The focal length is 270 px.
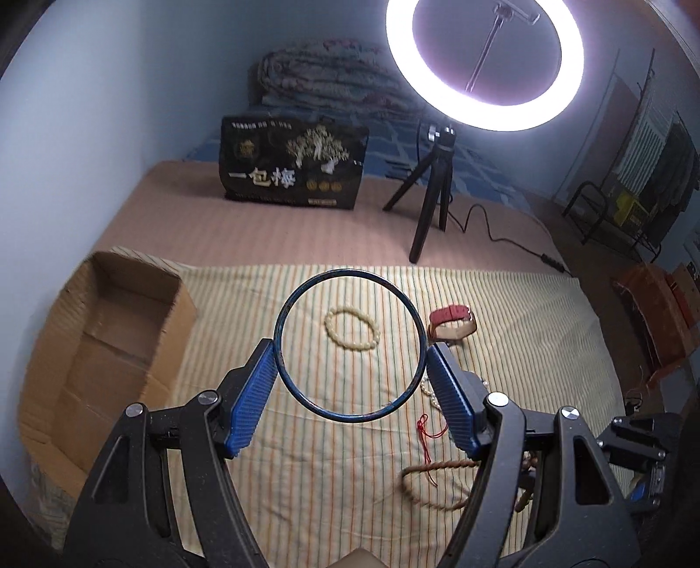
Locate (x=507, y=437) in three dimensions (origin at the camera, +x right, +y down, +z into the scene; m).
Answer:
(0.042, 0.044, 0.054)

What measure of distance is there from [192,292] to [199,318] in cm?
3.9

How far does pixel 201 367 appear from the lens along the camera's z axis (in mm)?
235

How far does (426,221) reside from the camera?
14.96 inches

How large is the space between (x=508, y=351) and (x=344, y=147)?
0.380 metres

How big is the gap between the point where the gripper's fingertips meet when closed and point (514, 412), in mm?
84

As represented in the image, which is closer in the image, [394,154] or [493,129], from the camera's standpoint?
[493,129]

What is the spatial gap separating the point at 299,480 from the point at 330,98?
1129 mm

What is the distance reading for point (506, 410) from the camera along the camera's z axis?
0.064 m

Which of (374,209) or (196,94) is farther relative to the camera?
(196,94)

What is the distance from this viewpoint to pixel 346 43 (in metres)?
0.734

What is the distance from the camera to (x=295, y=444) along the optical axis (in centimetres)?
20.8

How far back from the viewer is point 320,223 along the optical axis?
42.1cm

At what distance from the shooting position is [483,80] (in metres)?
0.238

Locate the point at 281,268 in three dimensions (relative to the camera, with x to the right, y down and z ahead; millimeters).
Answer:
(-90, -10, 340)

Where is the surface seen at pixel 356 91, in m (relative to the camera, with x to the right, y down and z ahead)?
(0.023, -0.722, 0.879)

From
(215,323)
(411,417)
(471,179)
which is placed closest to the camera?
(411,417)

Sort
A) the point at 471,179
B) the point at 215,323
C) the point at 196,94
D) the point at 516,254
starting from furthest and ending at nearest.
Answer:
the point at 471,179
the point at 196,94
the point at 516,254
the point at 215,323

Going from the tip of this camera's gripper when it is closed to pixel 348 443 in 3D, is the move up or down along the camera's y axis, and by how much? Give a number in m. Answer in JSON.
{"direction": "down", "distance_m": 0.122}

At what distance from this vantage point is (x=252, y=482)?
17.5 centimetres

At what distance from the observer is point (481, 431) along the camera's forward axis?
0.206 ft

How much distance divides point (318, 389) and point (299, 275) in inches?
5.80

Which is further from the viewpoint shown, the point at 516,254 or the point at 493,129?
the point at 516,254

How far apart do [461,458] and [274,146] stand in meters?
0.480

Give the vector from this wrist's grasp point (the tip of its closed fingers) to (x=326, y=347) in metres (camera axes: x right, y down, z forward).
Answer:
(-0.026, 0.042, 0.151)

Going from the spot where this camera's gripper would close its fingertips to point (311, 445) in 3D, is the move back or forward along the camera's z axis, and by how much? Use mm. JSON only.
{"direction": "forward", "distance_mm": 79}
